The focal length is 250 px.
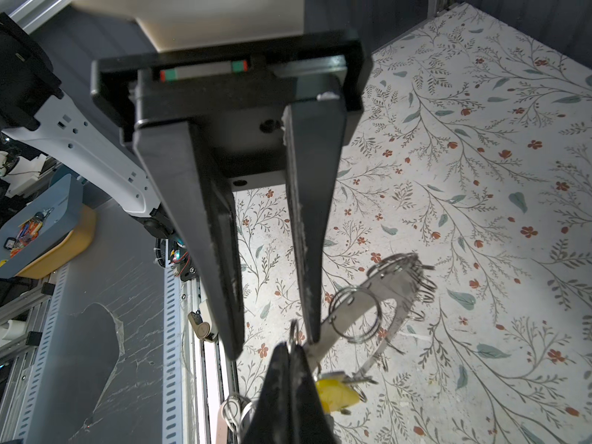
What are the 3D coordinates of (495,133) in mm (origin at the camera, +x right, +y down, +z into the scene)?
(335, -139, 423)

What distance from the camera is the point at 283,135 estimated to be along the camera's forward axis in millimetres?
102

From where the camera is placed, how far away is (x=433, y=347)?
32.9 cm

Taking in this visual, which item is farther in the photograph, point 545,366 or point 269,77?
point 545,366

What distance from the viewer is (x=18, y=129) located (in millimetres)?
271

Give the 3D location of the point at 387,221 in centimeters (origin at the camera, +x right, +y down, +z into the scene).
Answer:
(15.4, -0.2, 42.3)

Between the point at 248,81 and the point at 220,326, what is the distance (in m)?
0.082

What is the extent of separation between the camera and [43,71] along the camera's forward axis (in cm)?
27.2

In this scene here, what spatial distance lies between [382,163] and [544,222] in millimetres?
240

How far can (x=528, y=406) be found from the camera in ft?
0.917

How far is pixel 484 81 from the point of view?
0.473 meters

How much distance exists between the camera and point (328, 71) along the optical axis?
0.305 feet

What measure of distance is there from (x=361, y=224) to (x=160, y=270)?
448mm

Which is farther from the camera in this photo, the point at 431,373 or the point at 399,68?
the point at 399,68

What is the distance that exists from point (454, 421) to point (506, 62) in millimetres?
572

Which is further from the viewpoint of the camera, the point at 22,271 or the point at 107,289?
the point at 22,271

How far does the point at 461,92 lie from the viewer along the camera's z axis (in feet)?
1.580
